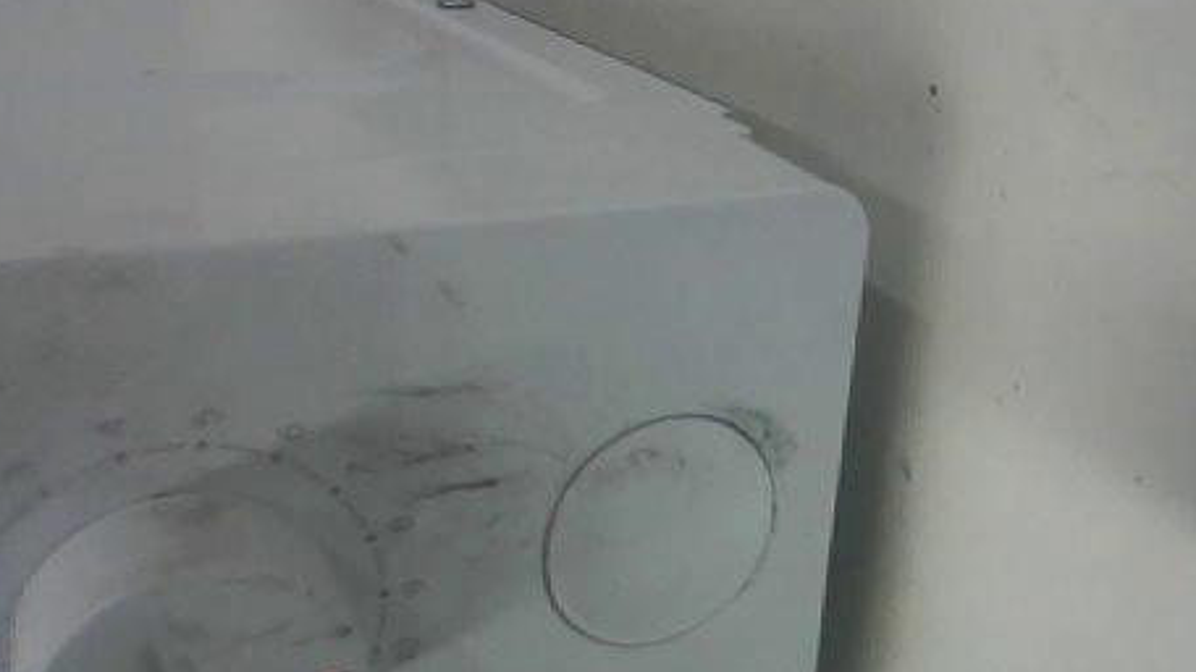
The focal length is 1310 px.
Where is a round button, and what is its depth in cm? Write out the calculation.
Position in the image: (662, 526)
Opposite edges: (569, 622), (749, 442)
Size in the image = sqrt((749 - 569)^2 + (622 - 442)^2) = 255 px
Real size: about 3.5 cm
Depth = focal length * real size / size in the image = 1310 * 3.5 / 255 = 18.0 cm
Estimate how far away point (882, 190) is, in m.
0.20
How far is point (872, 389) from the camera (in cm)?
20.8
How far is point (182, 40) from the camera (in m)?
0.24
